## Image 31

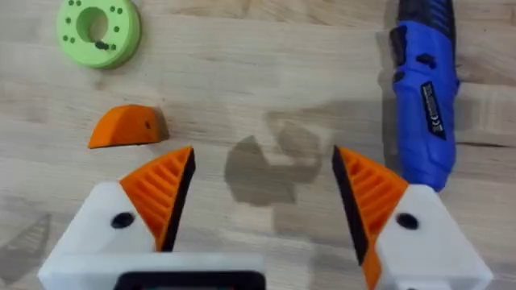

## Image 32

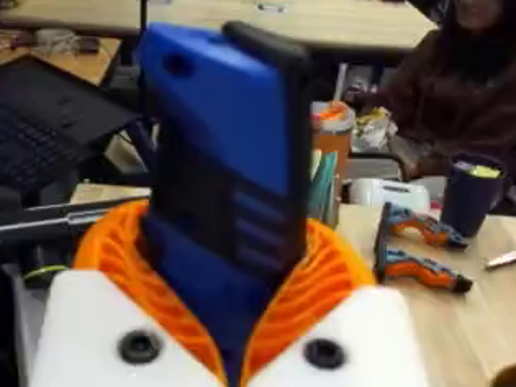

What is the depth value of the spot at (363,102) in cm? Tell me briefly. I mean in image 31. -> Approximately 30.1 cm.
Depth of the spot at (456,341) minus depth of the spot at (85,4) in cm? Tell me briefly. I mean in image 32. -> Roughly -193.0 cm.
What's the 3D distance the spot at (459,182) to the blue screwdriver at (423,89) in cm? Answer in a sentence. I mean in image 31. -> I'd say 10.9 cm.
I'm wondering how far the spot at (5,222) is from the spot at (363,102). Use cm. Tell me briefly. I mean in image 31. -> Looks like 44.6 cm.
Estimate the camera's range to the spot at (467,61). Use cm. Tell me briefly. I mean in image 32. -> Close to 173.5 cm.
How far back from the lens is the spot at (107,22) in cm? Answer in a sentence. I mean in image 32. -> Its depth is about 235.0 cm.
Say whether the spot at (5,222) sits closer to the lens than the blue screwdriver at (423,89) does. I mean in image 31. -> No
